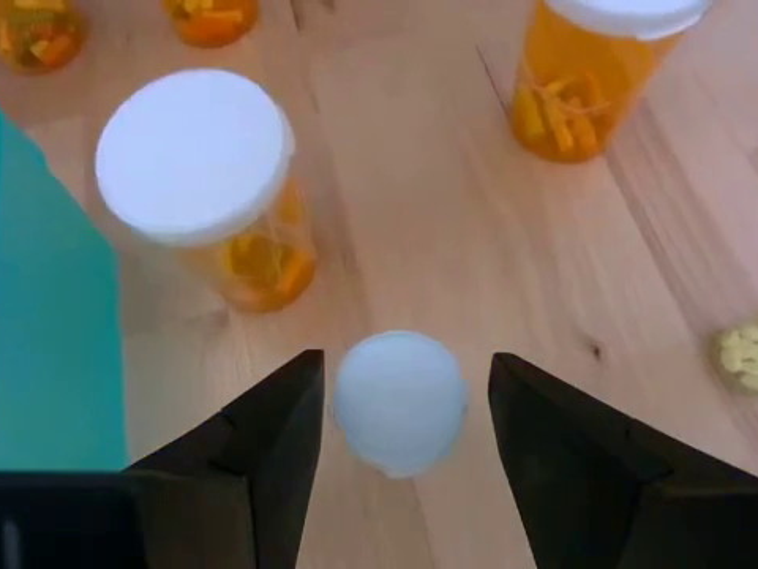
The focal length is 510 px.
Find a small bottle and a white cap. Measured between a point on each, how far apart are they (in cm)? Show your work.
Small bottle: at (599, 45), depth: about 13.4 cm
White cap: at (195, 149), depth: about 11.9 cm
Offset in the image plane: about 10.6 cm
Depth offset = 13.4 - 11.9 = 1.5 cm
Straight-line distance = sqrt(offset in the image plane^2 + depth offset^2) = sqrt(10.6^2 + 1.5^2) = 10.7 cm
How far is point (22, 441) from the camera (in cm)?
11.0
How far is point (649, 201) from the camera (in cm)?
17.5
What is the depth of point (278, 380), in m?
0.090
